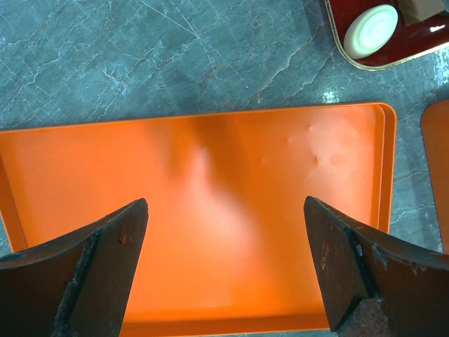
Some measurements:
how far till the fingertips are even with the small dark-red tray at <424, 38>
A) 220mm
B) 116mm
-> B
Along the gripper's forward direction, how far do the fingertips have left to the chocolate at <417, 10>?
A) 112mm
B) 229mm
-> A
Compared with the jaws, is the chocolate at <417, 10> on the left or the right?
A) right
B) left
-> A
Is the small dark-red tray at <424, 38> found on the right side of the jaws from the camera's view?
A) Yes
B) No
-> A
